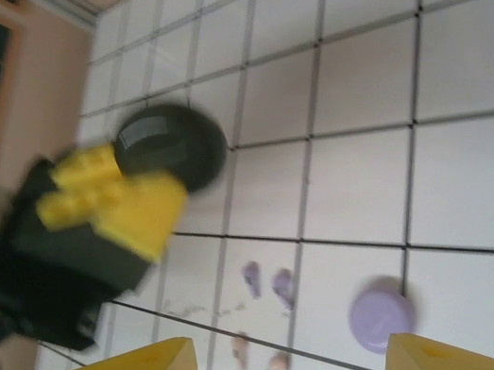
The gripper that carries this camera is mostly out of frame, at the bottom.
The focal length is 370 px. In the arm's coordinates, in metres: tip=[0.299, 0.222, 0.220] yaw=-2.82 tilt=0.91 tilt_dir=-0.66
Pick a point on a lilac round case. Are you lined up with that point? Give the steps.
Lilac round case: at (380, 312)
Where the gripper would land if lowered vertically: (468, 324)
Offset right in the image ~ -0.056 m
Offset up in the image ~ 0.009 m
Image right, in the arm's axes = (cos(yaw), sin(yaw)) = (cos(-2.82), sin(-2.82)) = (-0.949, -0.316)
Image up, in the arm's axes = (-sin(yaw), cos(yaw)) = (0.316, -0.949)
Move = offset right * image right + offset up * image up = -0.056 * (-0.949, -0.316) + 0.009 * (0.316, -0.949) = (0.056, 0.009) m
Goal = tip + move = (0.299, 0.222) + (0.056, 0.009) = (0.355, 0.231) m
Distance to move = sqrt(0.056**2 + 0.009**2) = 0.057 m
Lined up (within 0.02 m)? 0.057 >= 0.02, so no
